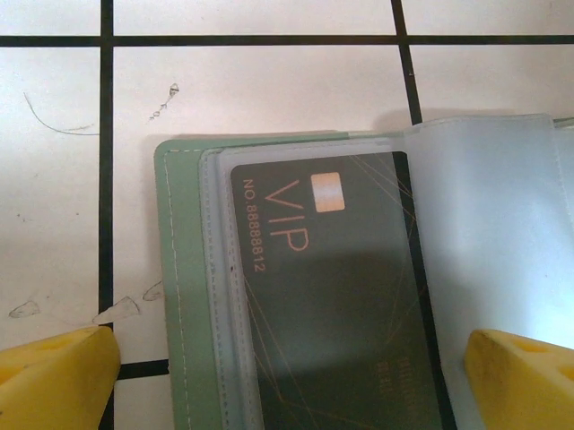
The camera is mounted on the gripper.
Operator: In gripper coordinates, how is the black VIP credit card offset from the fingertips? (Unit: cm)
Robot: 1.4 cm to the right, then 0.7 cm up, then 0.4 cm forward
